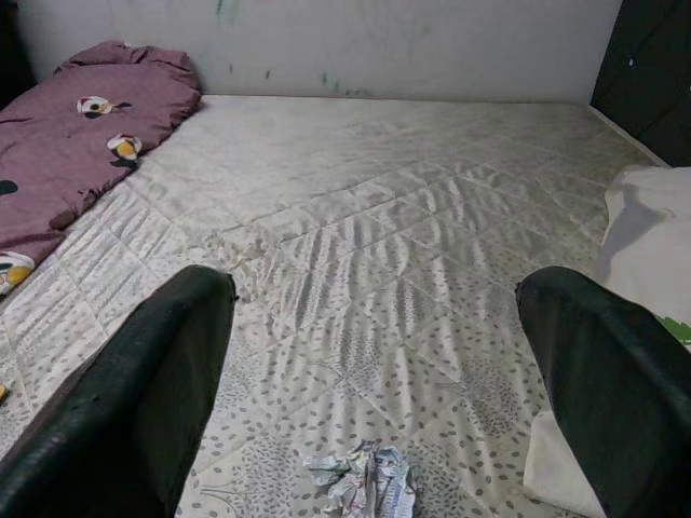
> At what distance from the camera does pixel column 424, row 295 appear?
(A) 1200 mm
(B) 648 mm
B
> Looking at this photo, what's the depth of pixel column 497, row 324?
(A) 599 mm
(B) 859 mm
A
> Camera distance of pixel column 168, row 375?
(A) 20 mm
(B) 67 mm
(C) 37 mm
B
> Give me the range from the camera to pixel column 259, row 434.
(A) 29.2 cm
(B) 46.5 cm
B
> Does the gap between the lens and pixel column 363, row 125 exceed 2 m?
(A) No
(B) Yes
A
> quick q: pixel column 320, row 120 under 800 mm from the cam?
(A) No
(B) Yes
A
